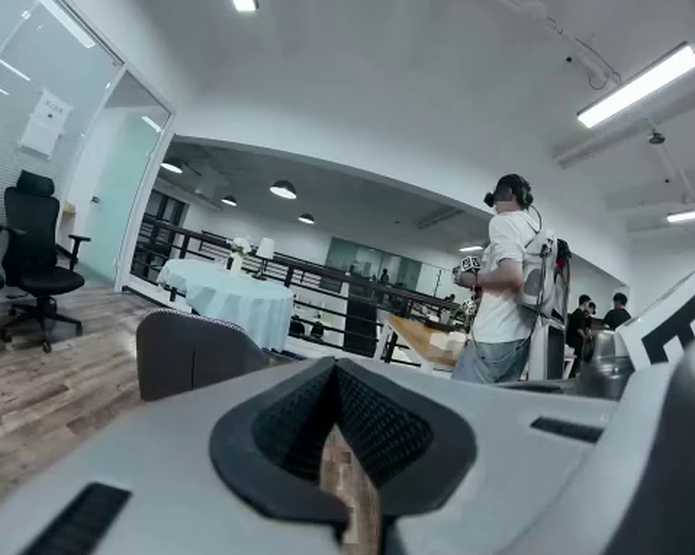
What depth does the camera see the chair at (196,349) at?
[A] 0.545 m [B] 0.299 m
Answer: A
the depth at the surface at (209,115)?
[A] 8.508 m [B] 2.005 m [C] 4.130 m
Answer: B
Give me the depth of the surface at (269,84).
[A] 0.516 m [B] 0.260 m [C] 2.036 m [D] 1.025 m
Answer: C
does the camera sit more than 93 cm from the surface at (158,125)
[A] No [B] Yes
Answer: B
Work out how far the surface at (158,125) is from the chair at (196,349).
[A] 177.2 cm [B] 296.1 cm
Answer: B
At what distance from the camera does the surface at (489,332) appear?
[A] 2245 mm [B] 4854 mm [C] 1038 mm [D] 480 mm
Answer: C
